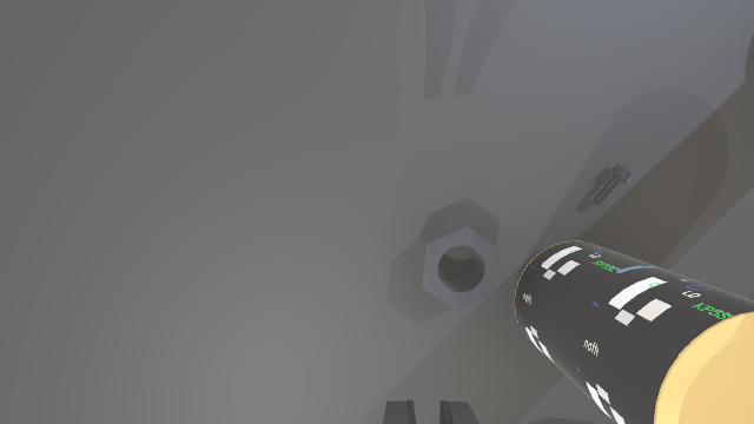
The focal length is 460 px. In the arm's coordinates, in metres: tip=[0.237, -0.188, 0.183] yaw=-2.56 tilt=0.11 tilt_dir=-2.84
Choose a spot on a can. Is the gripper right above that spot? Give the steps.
Can: pixel (640, 336)
Where the gripper would land: (376, 271)
Error right in the image ≈ 0.082 m
Error up in the image ≈ 0.001 m
Image right, in the arm's axes = (cos(yaw), sin(yaw)) = (cos(-2.56), sin(-2.56)) = (-0.836, -0.549)
Image up, in the arm's axes = (-sin(yaw), cos(yaw)) = (0.549, -0.836)
Move = error right × image right + error up × image up = 0.082 × (-0.836, -0.549) + 0.001 × (0.549, -0.836) = (-0.068, -0.046) m
New position = tip + move = (0.237, -0.188) + (-0.068, -0.046) = (0.169, -0.234) m
Length of the move = √((-0.068)² + (-0.046)²) = 0.082 m
Lined up (within 0.02 m)? 0.082 ≥ 0.02, so no
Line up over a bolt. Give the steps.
Bolt: pixel (612, 183)
Where the gripper would land: (376, 271)
Error right in the image ≈ 0.127 m
Error up in the image ≈ 0.047 m
Image right, in the arm's axes = (cos(yaw), sin(yaw)) = (cos(-2.56), sin(-2.56)) = (-0.836, -0.549)
Image up, in the arm's axes = (-sin(yaw), cos(yaw)) = (0.549, -0.836)
Move = error right × image right + error up × image up = 0.127 × (-0.836, -0.549) + 0.047 × (0.549, -0.836) = (-0.080, -0.109) m
New position = tip + move = (0.237, -0.188) + (-0.080, -0.109) = (0.157, -0.297) m
Length of the move = √((-0.080)² + (-0.109)²) = 0.135 m
Lined up before moving (within 0.02 m)? 0.135 ≥ 0.02, so no
